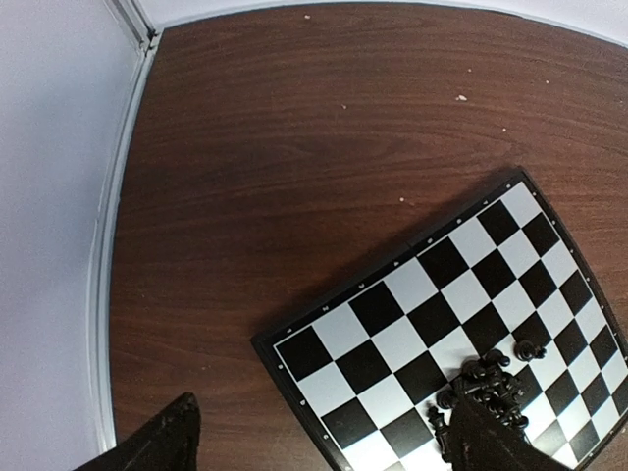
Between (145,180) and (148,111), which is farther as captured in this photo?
(148,111)

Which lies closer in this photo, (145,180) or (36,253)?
(36,253)

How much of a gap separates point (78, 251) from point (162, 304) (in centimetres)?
11.6

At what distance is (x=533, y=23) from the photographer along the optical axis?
0.341m

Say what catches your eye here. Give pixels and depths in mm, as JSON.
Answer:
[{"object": "board", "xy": [392, 324], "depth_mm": 236}]

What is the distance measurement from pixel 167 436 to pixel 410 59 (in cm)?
38.4

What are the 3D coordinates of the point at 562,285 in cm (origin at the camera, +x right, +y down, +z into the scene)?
(21.0, 3.5, 23.6)

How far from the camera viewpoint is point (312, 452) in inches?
9.04

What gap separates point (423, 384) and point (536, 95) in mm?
338

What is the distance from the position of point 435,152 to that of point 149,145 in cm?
28.9

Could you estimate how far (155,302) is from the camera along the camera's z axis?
26.6 cm

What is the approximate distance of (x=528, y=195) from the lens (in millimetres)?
257

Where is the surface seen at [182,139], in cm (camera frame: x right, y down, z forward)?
(-14.4, -10.8, 30.6)

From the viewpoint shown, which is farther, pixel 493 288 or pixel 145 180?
pixel 145 180

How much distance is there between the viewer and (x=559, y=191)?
274 millimetres

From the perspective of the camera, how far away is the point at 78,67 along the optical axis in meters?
0.272

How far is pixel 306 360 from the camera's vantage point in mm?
233

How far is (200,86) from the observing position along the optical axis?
323 millimetres
